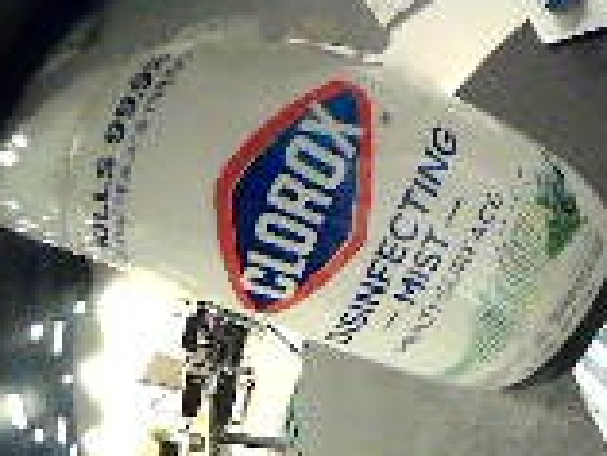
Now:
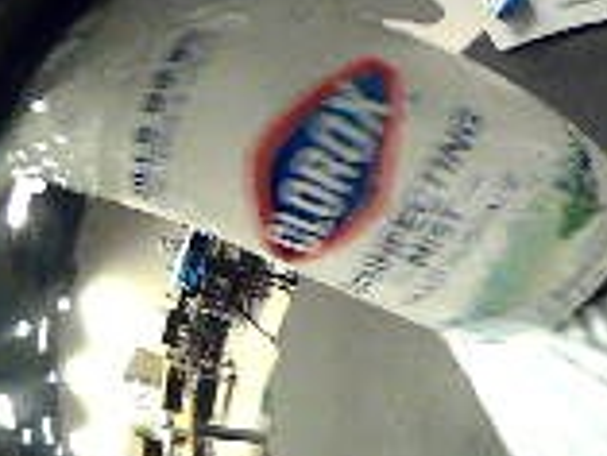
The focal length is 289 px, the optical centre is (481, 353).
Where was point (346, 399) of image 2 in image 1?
[385, 428]
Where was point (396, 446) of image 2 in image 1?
out of view
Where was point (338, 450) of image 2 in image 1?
out of view
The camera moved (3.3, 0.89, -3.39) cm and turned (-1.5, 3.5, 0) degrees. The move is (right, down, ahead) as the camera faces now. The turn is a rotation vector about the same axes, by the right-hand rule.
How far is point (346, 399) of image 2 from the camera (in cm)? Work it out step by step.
Same point in image 1: (385, 428)
Lens distortion: too large to triangulate
Depth by eye ≈ 22.3 cm
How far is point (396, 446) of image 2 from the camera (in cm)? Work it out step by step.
Same point in image 1: out of view, so can't triangulate
Depth by eye ≈ 18.0 cm
